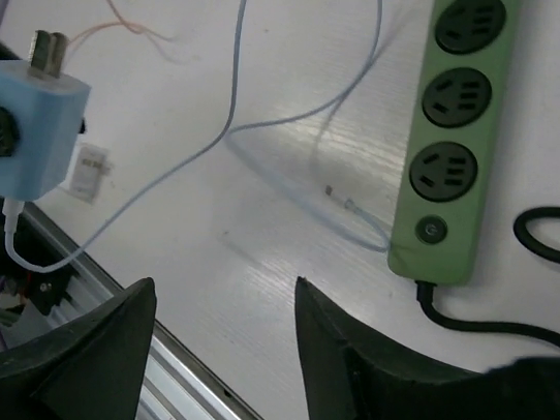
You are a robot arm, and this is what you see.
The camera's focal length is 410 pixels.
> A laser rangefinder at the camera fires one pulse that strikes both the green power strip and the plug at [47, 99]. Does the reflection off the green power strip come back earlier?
No
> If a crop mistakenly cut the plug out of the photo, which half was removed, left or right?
Left
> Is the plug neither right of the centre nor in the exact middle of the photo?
Yes
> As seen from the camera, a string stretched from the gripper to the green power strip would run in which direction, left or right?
Right
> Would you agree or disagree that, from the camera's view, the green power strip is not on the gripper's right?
Disagree
